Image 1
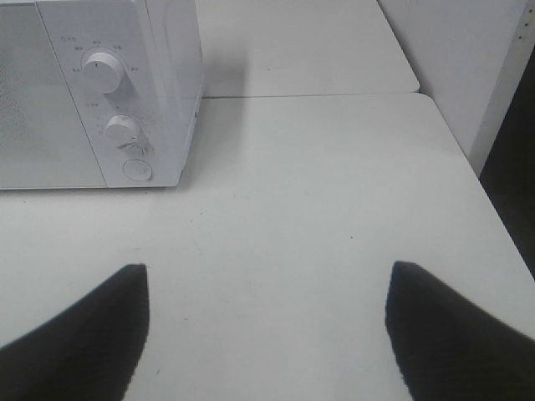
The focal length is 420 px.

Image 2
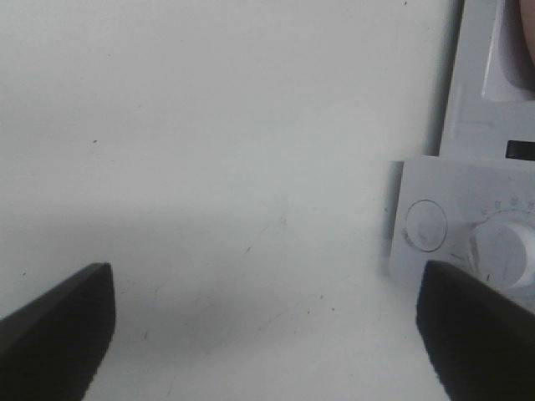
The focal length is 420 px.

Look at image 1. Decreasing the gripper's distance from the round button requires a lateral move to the left.
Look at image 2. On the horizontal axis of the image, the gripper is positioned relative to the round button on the left.
